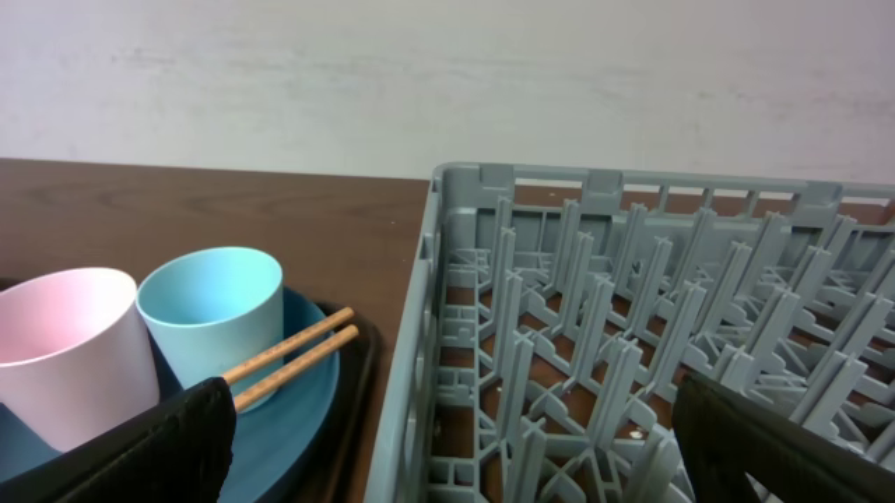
- To look directly at the blue plate at (277, 428), should a person facing the camera head-on turn left or right?
- Right
- Is a left pan the correct fix for the pink cup at (79, 383) being off-centre?
- Yes
